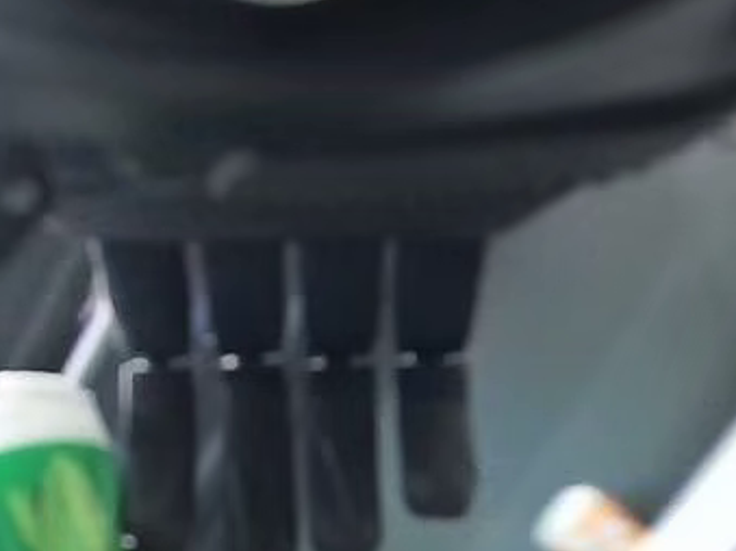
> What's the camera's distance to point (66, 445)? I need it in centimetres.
12
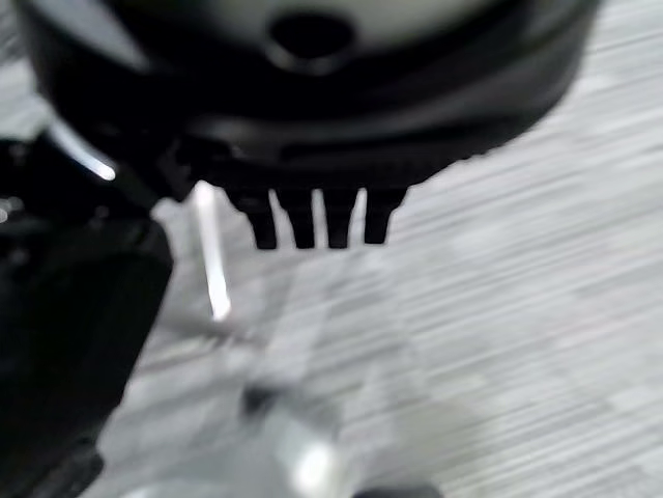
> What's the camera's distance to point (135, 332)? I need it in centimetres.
7
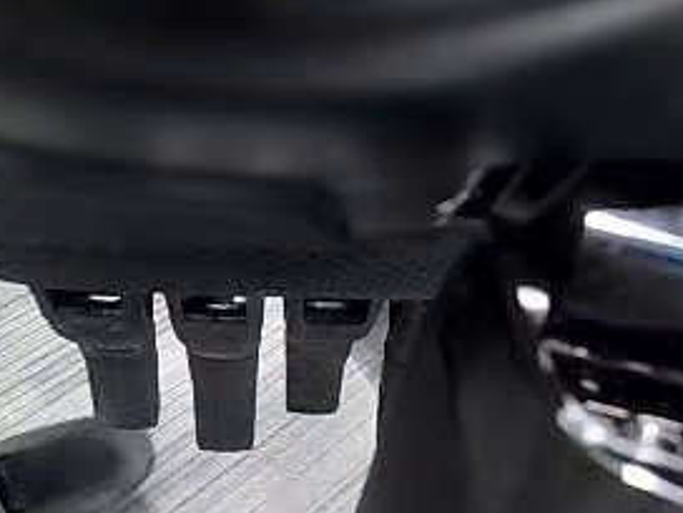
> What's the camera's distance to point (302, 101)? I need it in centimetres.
6
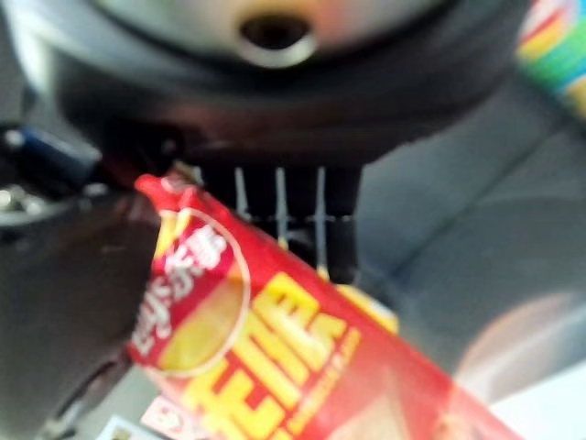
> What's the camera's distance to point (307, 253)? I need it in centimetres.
11
